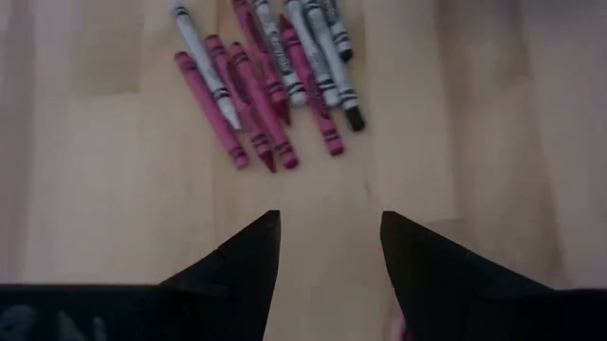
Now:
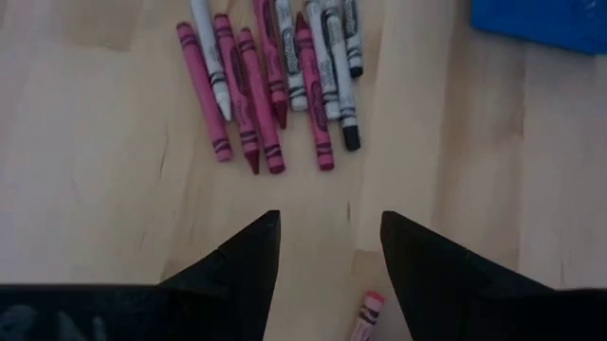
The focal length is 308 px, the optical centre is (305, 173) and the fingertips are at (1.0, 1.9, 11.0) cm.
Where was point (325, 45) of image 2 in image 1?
[311, 38]
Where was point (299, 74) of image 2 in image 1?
[292, 71]
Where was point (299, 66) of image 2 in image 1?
[291, 65]
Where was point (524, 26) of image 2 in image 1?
out of view
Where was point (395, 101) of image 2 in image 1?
[391, 74]
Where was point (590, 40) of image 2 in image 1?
out of view
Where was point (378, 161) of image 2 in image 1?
[386, 135]
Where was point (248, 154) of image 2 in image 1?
[262, 156]
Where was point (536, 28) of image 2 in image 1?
out of view
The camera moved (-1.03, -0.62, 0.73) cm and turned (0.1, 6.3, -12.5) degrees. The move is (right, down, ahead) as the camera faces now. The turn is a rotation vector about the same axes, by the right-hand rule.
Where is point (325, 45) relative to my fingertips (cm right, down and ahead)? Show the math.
Same point in image 1: (311, 38)
Lens distortion: small
Without the rotation = (311, 38) rotated by (-0.1, -6.3, 12.5) degrees = (306, 40)
Shift in x = 306 − 325 = -19 px
Pixels from centre = 306 − 305 = 1 px
Depth = (focal length × move right − pixels from centre × move ahead) ÷ shift = (308 × (-1.03) − 1 × 0.73) ÷ (-19) = (-317.24 − 0.73) ÷ (-19) = -317.97 ÷ (-19) = 16.7 cm
Right of the camera = (x − centre x) × depth ÷ focal length = (325 − 305) × 16.7 ÷ 308 = 1.1 cm
Down from the camera = (y − centre y) × depth ÷ focal length = (45 − 173) × 16.7 ÷ 308 = -6.9 cm
From the fingertips = (right, down, depth) − fingertips = (1.1, -6.9, 16.7) − (1.0, 1.9, 11.0) = (0.1, -8.8, 5.7) cm
Is that point where the fingertips would close? no
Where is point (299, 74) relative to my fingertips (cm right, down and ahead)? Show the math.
Same point in image 1: (292, 71)
Lens distortion: small
Without the rotation = (292, 71) rotated by (-0.1, -6.3, 12.5) degrees = (281, 67)
Shift in x = 281 − 299 = -18 px
Pixels from centre = 281 − 305 = -24 px
Depth = (focal length × move right − pixels from centre × move ahead) ÷ shift = (308 × (-1.03) − (-24) × 0.73) ÷ (-18) = (-317.24 − (-17.52)) ÷ (-18) = -299.72 ÷ (-18) = 16.7 cm
Right of the camera = (x − centre x) × depth ÷ focal length = (299 − 305) × 16.7 ÷ 308 = -0.3 cm
Down from the camera = (y − centre y) × depth ÷ focal length = (74 − 173) × 16.7 ÷ 308 = -5.4 cm
From the fingertips = (right, down, depth) − fingertips = (-0.3, -5.4, 16.7) − (1.0, 1.9, 11.0) = (-1.3, -7.3, 5.7) cm
Is that point where the fingertips would close? no
